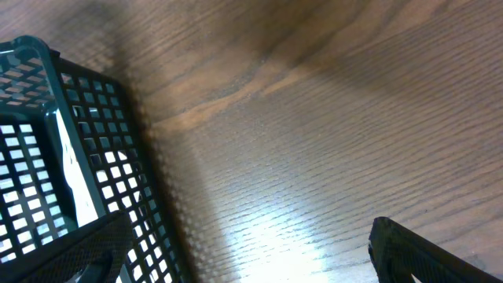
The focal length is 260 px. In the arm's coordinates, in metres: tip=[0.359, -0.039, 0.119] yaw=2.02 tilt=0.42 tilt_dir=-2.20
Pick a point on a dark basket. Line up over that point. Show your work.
Dark basket: at (98, 112)
Where the gripper would land: (280, 172)
Gap right in the picture ~ -0.138 m
Gap up in the picture ~ 0.049 m
Picture right, in the arm's axes = (cos(yaw), sin(yaw)) = (cos(2.02), sin(2.02)) = (-0.434, 0.901)
Picture up, in the arm's axes = (-sin(yaw), cos(yaw)) = (-0.901, -0.434)
Move = gap right * picture right + gap up * picture up = -0.138 * (-0.434, 0.901) + 0.049 * (-0.901, -0.434) = (0.016, -0.146) m
Target = tip + move = (0.359, -0.039) + (0.016, -0.146) = (0.375, -0.185) m
Length of the move = sqrt(0.016**2 + (-0.146)**2) = 0.147 m
Lined up already (within 0.02 m)? 0.147 >= 0.02, so no
